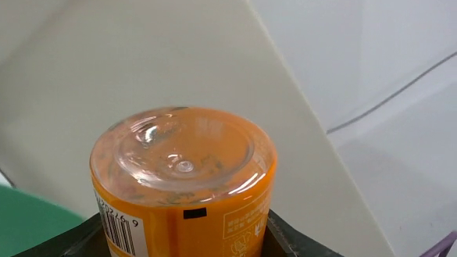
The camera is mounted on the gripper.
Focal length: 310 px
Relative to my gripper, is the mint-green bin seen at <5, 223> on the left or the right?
Left.
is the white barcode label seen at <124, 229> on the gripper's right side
No.
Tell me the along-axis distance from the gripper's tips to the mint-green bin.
7.0 cm.
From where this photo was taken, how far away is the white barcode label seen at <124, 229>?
9.2 cm.
